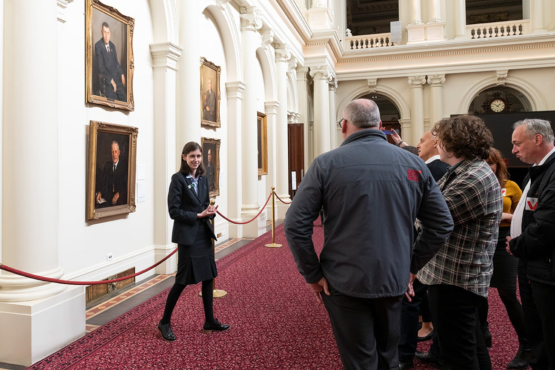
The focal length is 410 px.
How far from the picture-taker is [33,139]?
11.4ft

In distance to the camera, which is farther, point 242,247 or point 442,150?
point 242,247

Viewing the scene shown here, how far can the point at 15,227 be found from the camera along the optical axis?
3448mm

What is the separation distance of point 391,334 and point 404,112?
17344 mm

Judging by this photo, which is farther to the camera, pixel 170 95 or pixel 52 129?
pixel 170 95

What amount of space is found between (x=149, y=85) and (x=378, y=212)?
17.2ft

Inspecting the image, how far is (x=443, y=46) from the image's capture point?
17.2 metres

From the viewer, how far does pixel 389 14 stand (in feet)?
82.5

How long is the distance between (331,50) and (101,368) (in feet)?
50.6

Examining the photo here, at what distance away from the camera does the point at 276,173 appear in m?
12.8

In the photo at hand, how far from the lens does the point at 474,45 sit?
55.9 ft

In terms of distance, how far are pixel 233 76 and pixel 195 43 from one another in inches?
102

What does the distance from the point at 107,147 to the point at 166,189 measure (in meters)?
1.38

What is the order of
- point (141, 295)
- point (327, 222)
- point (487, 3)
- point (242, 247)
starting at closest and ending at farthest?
point (327, 222)
point (141, 295)
point (242, 247)
point (487, 3)

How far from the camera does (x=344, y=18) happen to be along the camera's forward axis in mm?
19523

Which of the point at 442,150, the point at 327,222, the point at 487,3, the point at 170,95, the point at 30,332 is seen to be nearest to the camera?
the point at 327,222

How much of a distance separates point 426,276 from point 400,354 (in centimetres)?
110

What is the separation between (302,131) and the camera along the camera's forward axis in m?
13.8

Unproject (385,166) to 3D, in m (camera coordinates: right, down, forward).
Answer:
(0.53, -0.09, 2.01)

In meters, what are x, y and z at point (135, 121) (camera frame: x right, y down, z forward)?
(-2.04, -0.91, 5.93)

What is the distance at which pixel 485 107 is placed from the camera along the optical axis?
18.8 m

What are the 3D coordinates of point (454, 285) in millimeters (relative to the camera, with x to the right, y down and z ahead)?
(983, 557, 2293)

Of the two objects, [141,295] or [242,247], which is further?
[242,247]
